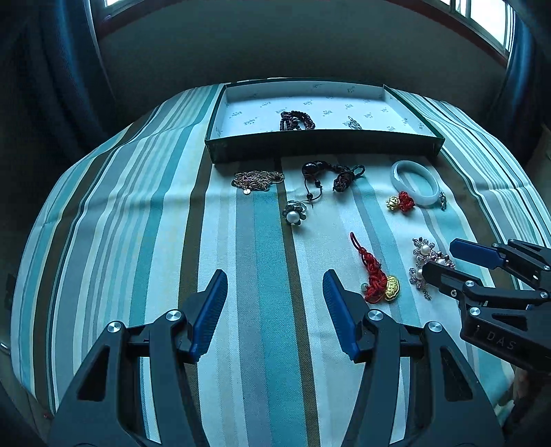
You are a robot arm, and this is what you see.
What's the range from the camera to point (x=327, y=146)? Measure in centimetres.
23 centimetres

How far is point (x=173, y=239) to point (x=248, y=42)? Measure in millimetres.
722 millimetres

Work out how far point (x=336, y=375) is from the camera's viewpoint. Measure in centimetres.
11 centimetres

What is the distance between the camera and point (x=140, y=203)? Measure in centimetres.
21 centimetres

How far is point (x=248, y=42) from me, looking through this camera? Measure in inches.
21 inches

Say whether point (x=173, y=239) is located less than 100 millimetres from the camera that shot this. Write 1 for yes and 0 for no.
0

